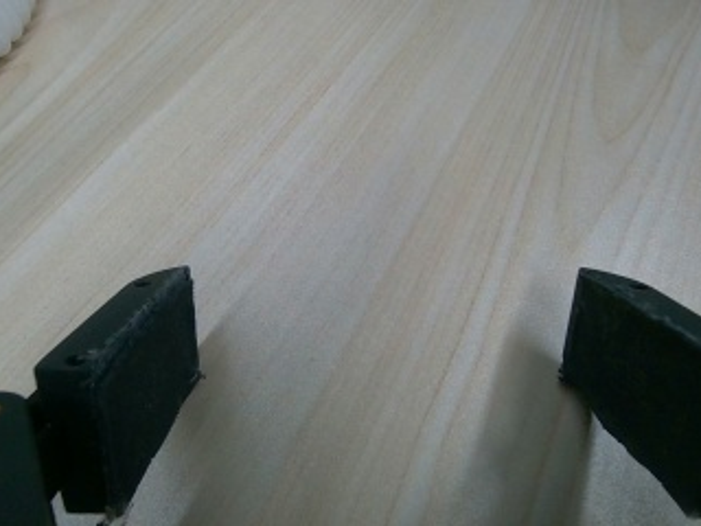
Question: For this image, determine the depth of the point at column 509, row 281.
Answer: about 118 millimetres

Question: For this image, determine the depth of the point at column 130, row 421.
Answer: about 68 millimetres

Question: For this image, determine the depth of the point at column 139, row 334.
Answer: about 70 millimetres

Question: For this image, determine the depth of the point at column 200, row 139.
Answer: about 136 millimetres

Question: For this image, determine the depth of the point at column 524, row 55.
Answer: about 154 millimetres

